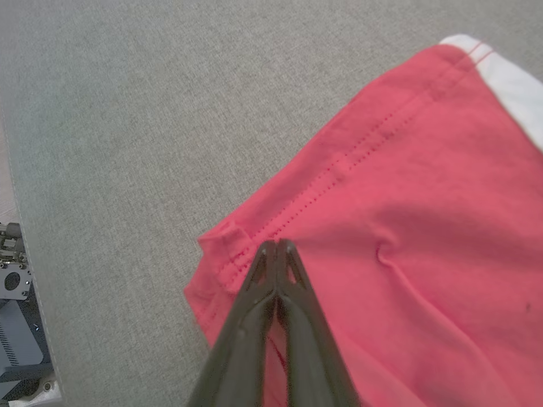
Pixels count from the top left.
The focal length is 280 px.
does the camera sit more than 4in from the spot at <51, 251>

Yes.

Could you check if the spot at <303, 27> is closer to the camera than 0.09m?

No.

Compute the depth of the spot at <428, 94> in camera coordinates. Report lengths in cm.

11.1cm.

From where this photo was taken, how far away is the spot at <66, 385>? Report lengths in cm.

13.9cm.

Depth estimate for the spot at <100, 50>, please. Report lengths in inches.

8.6in.

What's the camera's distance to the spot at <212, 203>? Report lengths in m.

0.154m.

